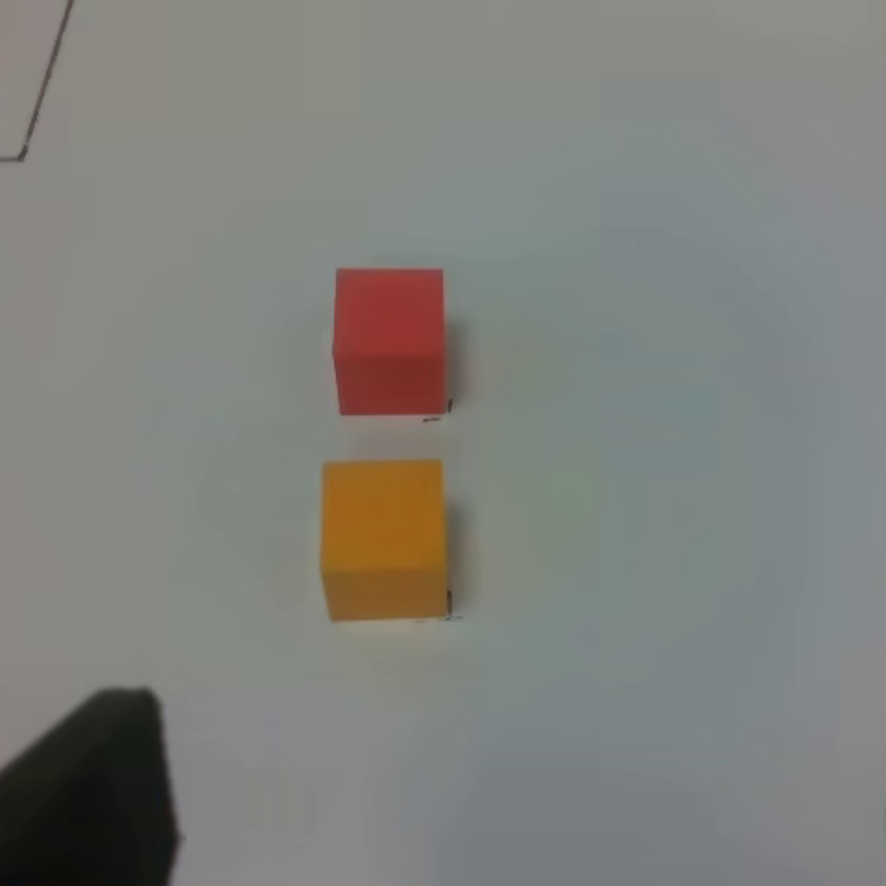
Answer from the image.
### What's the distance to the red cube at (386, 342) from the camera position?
The distance between the lens and the red cube at (386, 342) is 41.1 cm.

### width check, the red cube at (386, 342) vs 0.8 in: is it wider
Yes.

